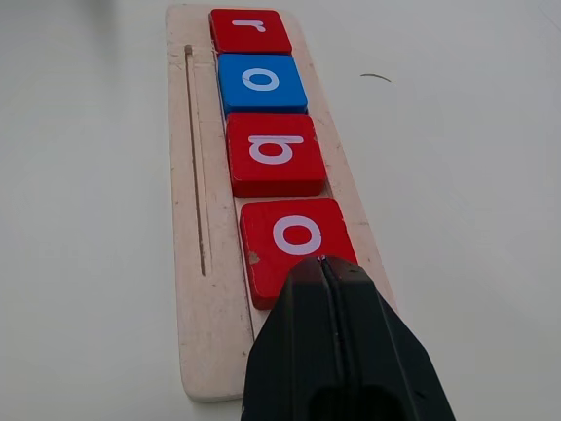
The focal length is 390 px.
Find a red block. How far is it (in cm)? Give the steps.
Location: (282, 233)
Edges: (245, 258), (350, 240)
Size in the image = sqrt((350 - 245)^2 + (258 - 240)^2) = 107 px
Physical size ≈ 3.1 cm
Distance from the camera = focal length * physical size / size in the image = 390 * 3.1 / 107 = 11.3 cm
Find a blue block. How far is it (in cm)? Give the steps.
Location: (256, 83)
Edges: (219, 84), (300, 82)
Size in the image = sqrt((300 - 219)^2 + (84 - 82)^2) = 81 px
Physical size ≈ 2.9 cm
Distance from the camera = focal length * physical size / size in the image = 390 * 2.9 / 81 = 14.0 cm
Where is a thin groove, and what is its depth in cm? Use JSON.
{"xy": [187, 48], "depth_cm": 14.7}
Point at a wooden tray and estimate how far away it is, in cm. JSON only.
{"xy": [220, 324], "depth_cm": 9.6}
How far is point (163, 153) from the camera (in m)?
0.129
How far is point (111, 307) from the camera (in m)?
0.099
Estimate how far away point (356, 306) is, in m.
0.069
